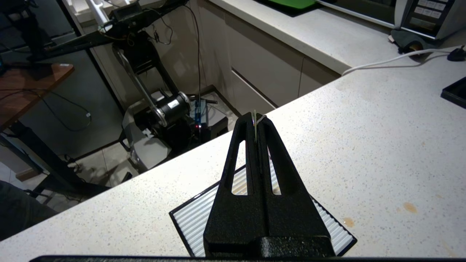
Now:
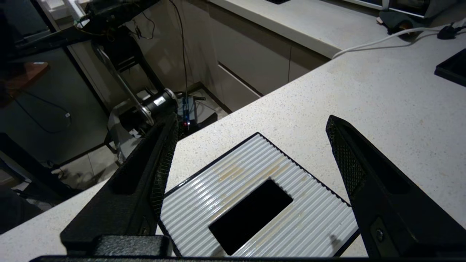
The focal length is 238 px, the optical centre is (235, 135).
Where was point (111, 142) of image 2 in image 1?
[125, 140]
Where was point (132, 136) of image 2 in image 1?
[145, 135]
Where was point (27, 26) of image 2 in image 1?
[55, 28]
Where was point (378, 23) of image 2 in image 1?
[390, 42]
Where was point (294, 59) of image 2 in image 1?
[305, 71]
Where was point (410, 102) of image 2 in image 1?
[414, 124]
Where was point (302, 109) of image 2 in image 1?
[309, 125]
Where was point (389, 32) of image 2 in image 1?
[399, 52]
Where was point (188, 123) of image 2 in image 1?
[199, 126]
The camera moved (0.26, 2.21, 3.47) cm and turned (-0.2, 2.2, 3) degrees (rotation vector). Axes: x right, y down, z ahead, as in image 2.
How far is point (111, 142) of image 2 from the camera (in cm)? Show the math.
In image 1: (125, 140)
Lens distortion: small
Without the rotation = (125, 140) rotated by (0.2, -2.2, -3) degrees = (114, 145)
Shift in x = 114 − 111 = 3 px, too small to triangulate
Depth by eye ≈ 140.1 cm
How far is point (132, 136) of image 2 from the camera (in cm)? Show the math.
In image 1: (145, 135)
Lens distortion: small
Without the rotation = (145, 135) rotated by (0.2, -2.2, -3) degrees = (135, 139)
Shift in x = 135 − 132 = 3 px, too small to triangulate
Depth by eye ≈ 137.6 cm
